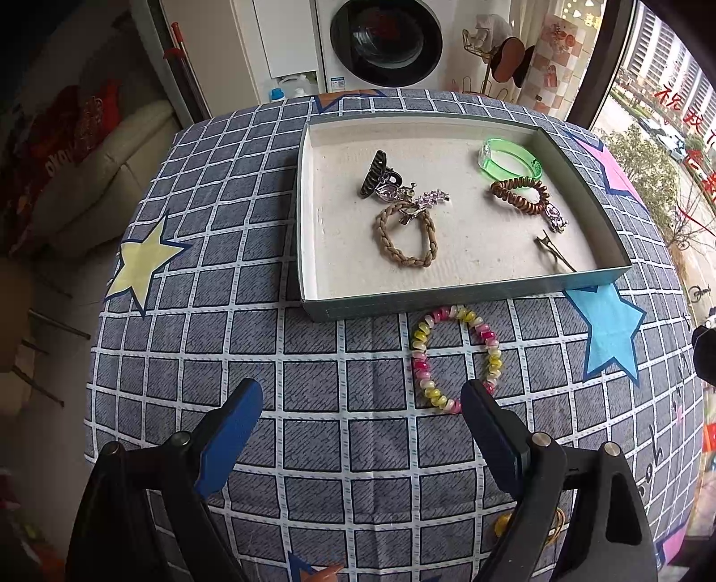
[request] between point [161, 379] and point [212, 209] which is further from camera
[reply] point [212, 209]
[request] how far apart point [212, 209] and point [574, 212]
(Unit: m)
[reply] 0.384 meters
[request] Which one is more in the foreground, point [574, 212] or point [179, 184]?
[reply] point [574, 212]
[request] What distance separates point [241, 461] from point [224, 356]? (Unit: m)
[reply] 0.077 meters
[request] Give me the depth of point [224, 356]. (Unit: m)
[reply] 0.183 meters
[request] Guess how far point [230, 216] is from the lens. (Unit: m)
[reply] 0.235 meters
